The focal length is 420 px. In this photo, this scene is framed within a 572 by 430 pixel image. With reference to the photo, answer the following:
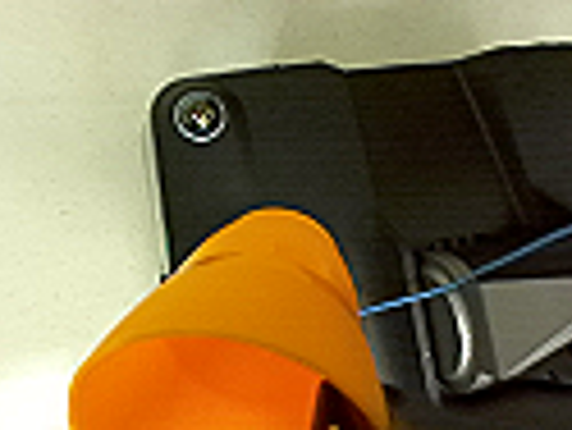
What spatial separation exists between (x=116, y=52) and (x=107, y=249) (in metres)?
0.350

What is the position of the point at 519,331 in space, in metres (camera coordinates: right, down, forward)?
(0.175, 0.088, 0.313)

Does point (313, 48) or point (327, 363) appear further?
point (313, 48)

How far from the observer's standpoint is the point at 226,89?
455mm

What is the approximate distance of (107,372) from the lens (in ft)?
0.369

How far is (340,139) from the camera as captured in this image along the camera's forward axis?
17.94 inches

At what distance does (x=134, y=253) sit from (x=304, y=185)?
0.386 metres

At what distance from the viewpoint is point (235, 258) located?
14.1 centimetres

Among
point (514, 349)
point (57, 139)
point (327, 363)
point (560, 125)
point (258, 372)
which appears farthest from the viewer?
point (57, 139)

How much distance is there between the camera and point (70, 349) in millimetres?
665

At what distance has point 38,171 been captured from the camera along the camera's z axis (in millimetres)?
692

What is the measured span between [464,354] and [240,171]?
0.887ft

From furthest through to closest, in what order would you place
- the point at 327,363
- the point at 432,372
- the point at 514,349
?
the point at 432,372 > the point at 514,349 > the point at 327,363

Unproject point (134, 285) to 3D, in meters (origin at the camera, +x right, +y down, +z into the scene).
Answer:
(-0.251, 0.118, 0.689)

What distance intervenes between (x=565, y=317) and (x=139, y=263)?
1.960 ft

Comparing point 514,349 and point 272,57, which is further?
point 272,57

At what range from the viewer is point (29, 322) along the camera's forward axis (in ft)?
2.173

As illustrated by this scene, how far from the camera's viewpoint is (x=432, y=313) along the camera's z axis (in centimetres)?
37.3

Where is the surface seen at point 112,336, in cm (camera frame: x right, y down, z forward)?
(-4.5, 3.1, 10.6)

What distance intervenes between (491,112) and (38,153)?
2.282ft

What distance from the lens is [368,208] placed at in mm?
438

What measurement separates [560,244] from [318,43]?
0.582 meters

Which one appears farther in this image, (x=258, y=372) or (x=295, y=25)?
(x=295, y=25)
